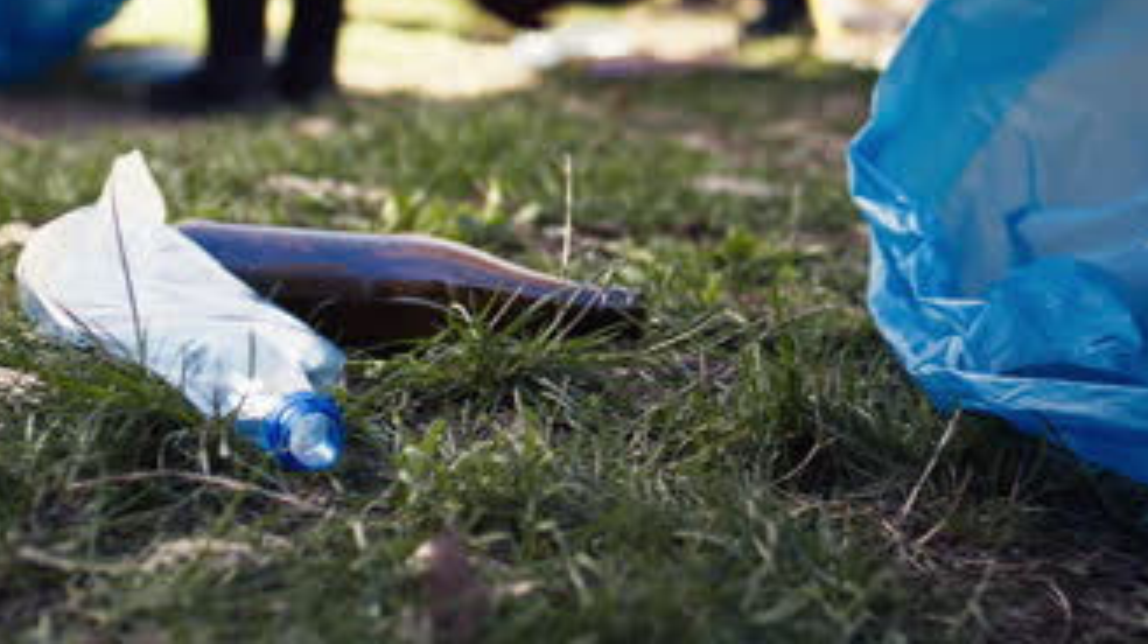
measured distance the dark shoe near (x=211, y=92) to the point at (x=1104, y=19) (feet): 6.2
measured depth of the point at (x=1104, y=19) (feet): 6.6
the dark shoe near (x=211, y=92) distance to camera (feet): 11.6
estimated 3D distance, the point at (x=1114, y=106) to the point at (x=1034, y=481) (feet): 1.5
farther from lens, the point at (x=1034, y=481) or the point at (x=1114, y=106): point at (x=1114, y=106)
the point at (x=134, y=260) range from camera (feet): 5.9
